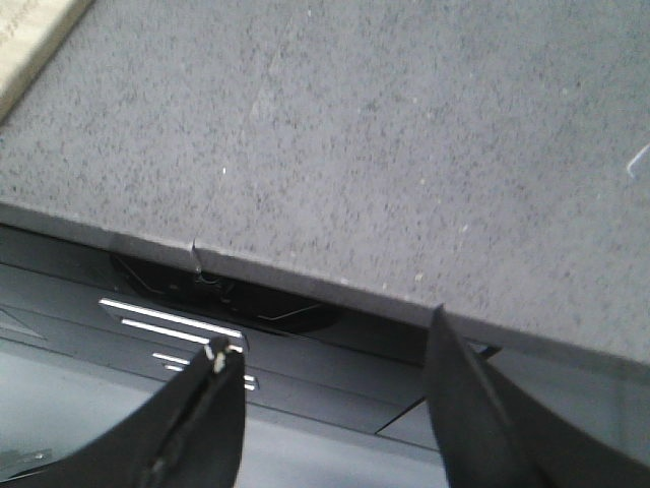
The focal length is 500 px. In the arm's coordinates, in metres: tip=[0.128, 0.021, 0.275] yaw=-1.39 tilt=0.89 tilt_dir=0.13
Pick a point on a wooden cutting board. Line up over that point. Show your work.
Wooden cutting board: at (35, 25)
Spot straight below the gripper: (316, 456)
Offset right in the image ~ -0.207 m
Offset up in the image ~ 0.288 m
Image right, in the arm's axes = (cos(yaw), sin(yaw)) = (cos(-1.39), sin(-1.39)) = (0.180, -0.984)
Image up, in the arm's axes = (-sin(yaw), cos(yaw)) = (0.984, 0.180)
Move = offset right * image right + offset up * image up = -0.207 * (0.180, -0.984) + 0.288 * (0.984, 0.180) = (0.246, 0.256) m
Goal = tip + move = (0.128, 0.021) + (0.246, 0.256) = (0.374, 0.277) m
Distance to move = sqrt(0.246**2 + 0.256**2) = 0.355 m
Lined up before the move (within 0.02 m)? 0.355 >= 0.02, so no
